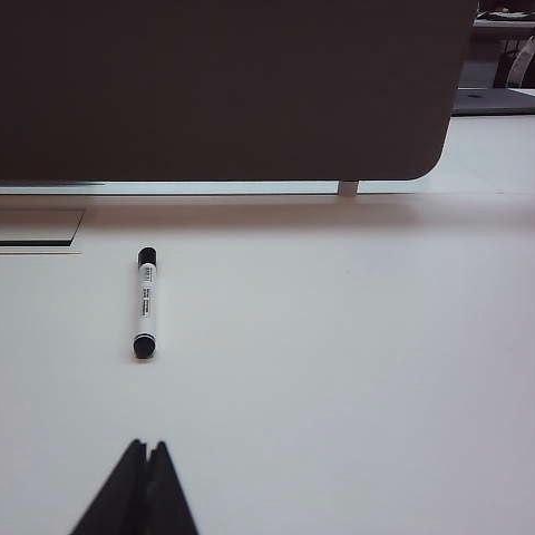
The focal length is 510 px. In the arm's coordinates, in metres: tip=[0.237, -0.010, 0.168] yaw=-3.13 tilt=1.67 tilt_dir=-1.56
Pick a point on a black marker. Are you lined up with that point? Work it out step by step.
Black marker: at (145, 302)
Where the gripper would land if it went straight down: below the image
Offset right in the image ≈ -0.035 m
Offset up in the image ≈ 0.267 m
Image right, in the arm's axes = (cos(yaw), sin(yaw)) = (cos(-3.13), sin(-3.13)) = (-1.000, -0.012)
Image up, in the arm's axes = (-sin(yaw), cos(yaw)) = (0.012, -1.000)
Move = offset right × image right + offset up × image up = -0.035 × (-1.000, -0.012) + 0.267 × (0.012, -1.000) = (0.038, -0.267) m
New position = tip + move = (0.237, -0.010) + (0.038, -0.267) = (0.275, -0.277) m
Length of the move = √(0.038² + (-0.267)²) = 0.270 m
Lined up (within 0.02 m)? 0.270 ≥ 0.02, so no
